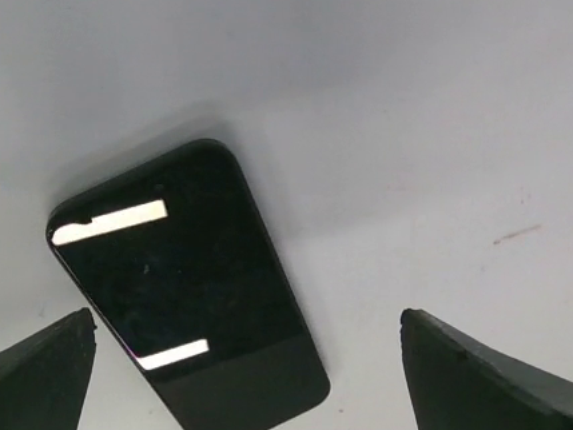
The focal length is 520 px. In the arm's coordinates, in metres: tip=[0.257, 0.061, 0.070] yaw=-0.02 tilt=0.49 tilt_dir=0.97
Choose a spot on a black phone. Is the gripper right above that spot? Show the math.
Black phone: at (164, 245)
Going straight down, the gripper lands at: (208, 249)
Offset right in the picture ≈ -0.015 m
Offset up in the picture ≈ 0.004 m
Picture right, in the arm's axes = (cos(yaw), sin(yaw)) = (cos(-0.02), sin(-0.02)) = (1.000, -0.020)
Picture up, in the arm's axes = (-sin(yaw), cos(yaw)) = (0.020, 1.000)
Move = offset right × picture right + offset up × picture up = -0.015 × (1.000, -0.020) + 0.004 × (0.020, 1.000) = (-0.015, 0.004) m
New position = tip + move = (0.257, 0.061) + (-0.015, 0.004) = (0.242, 0.065) m
Length of the move = √((-0.015)² + 0.004²) = 0.016 m
Lined up (within 0.02 m)? 0.016 < 0.02, so yes
